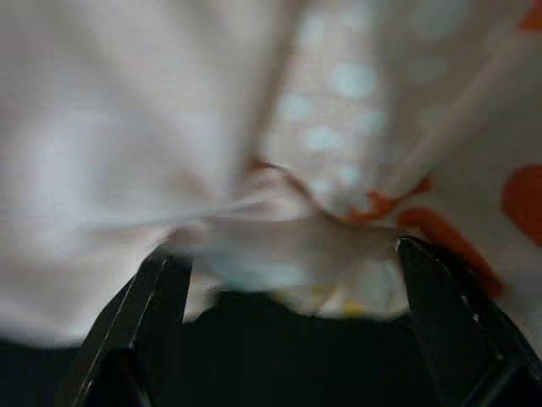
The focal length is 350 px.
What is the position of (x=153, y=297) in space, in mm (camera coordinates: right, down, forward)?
(-26, 21, 75)

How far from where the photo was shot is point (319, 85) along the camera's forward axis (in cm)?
7.2

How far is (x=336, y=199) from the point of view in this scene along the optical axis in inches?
3.70

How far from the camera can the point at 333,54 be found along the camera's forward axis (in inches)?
2.65

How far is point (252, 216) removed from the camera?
97 mm

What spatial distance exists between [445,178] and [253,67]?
5.1 cm

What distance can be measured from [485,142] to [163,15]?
0.220 feet

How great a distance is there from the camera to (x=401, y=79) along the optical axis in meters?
0.068

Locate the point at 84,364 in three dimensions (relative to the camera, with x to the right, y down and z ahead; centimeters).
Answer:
(-3.4, 2.9, 6.2)

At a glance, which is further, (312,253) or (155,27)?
(312,253)

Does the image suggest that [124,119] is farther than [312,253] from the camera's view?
No

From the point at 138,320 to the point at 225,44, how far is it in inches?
2.24

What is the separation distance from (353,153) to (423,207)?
0.024 metres

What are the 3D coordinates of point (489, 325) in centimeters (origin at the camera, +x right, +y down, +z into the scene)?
(4.4, 2.5, 6.9)

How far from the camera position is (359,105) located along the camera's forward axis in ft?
0.242

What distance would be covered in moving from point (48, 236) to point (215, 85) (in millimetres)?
62

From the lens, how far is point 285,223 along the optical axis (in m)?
0.102

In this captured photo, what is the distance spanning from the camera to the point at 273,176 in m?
0.088

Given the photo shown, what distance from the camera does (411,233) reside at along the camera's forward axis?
0.096 meters
